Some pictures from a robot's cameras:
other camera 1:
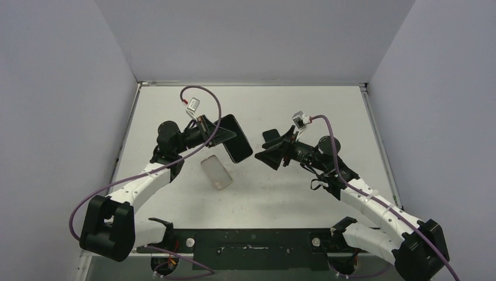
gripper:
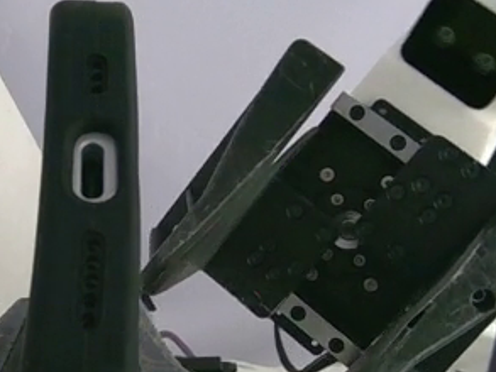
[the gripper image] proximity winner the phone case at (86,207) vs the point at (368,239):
the phone case at (86,207)
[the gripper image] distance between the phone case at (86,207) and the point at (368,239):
224 millimeters
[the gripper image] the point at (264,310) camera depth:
304 millimeters
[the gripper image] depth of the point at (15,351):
105 millimeters
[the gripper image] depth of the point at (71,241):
83 millimeters
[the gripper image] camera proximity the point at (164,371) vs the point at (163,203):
the point at (164,371)
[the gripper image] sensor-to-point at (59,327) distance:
77 millimeters
